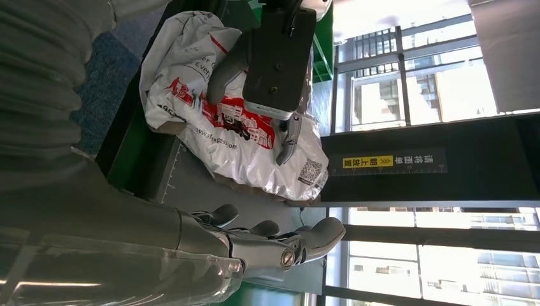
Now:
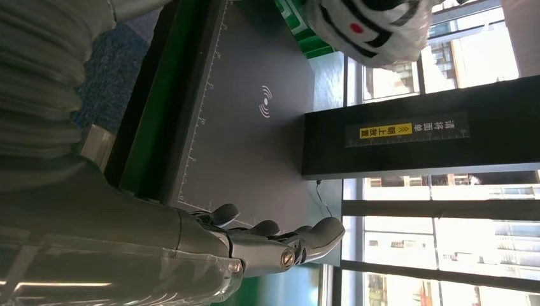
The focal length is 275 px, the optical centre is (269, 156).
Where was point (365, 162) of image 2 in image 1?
[347, 192]
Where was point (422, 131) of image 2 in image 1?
[403, 164]
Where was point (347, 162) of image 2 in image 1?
[330, 191]
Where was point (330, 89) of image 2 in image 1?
[317, 116]
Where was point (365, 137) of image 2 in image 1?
[348, 167]
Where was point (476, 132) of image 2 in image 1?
[453, 168]
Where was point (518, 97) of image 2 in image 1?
[492, 136]
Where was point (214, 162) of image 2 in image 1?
[194, 190]
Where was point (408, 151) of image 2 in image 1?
[389, 183]
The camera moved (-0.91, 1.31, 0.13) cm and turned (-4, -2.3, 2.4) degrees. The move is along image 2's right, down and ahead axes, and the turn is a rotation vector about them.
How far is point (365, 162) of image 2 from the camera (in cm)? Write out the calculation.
In image 1: (347, 192)
Lens distortion: small
Corrected for the turn = (347, 192) rotated by (4, 2.3, -2.4) degrees = (360, 169)
Disparity in y = 169 − 162 = 7 px, too small to triangulate
Depth by eye ≈ 50.8 cm
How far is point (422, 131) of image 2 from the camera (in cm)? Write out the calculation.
In image 1: (403, 164)
Lens distortion: small
Corrected for the turn = (403, 164) rotated by (4, 2.3, -2.4) degrees = (417, 139)
Disparity in y = 139 − 131 = 8 px, too small to triangulate
Depth by eye ≈ 47.4 cm
